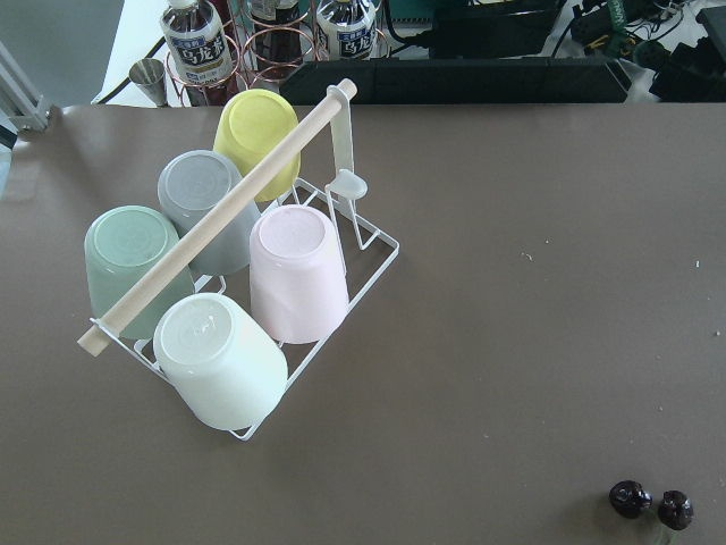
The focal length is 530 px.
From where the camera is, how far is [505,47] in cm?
74.9

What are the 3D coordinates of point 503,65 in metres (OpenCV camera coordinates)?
(0.148, -0.223, 0.559)

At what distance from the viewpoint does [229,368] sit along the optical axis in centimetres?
31.4

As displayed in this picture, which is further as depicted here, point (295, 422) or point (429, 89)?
point (429, 89)

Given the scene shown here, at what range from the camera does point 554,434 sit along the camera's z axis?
450 mm

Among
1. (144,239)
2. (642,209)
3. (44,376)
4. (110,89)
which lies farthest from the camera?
(110,89)

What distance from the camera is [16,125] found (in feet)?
1.836

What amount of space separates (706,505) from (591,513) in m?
0.095

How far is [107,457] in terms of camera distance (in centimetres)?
44.0

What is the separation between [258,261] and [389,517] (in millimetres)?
235

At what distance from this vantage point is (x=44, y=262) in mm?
512

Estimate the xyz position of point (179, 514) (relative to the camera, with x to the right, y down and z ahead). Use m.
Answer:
(-0.147, 0.191, 0.422)

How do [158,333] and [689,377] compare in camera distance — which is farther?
[689,377]

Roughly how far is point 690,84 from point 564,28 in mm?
196

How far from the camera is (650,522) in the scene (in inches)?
16.57

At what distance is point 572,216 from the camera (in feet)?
1.767

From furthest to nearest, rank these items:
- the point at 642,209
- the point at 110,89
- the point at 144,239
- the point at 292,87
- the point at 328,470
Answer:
the point at 110,89, the point at 292,87, the point at 642,209, the point at 328,470, the point at 144,239

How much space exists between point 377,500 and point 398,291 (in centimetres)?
18.5

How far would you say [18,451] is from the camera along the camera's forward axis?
441 mm

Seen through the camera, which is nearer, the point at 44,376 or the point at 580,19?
the point at 44,376

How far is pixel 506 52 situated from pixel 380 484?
61.7 cm

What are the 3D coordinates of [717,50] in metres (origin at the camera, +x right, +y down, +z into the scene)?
(0.416, -0.265, 0.616)

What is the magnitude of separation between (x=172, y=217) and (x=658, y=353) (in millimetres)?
430
